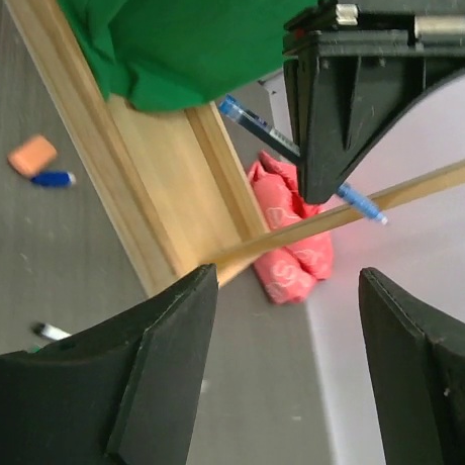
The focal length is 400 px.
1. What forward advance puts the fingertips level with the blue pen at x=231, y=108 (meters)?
0.093 meters forward.
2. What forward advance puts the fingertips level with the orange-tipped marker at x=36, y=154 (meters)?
0.205 meters forward.
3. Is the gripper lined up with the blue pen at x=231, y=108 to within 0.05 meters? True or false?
True
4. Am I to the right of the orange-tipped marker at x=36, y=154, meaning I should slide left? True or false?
True
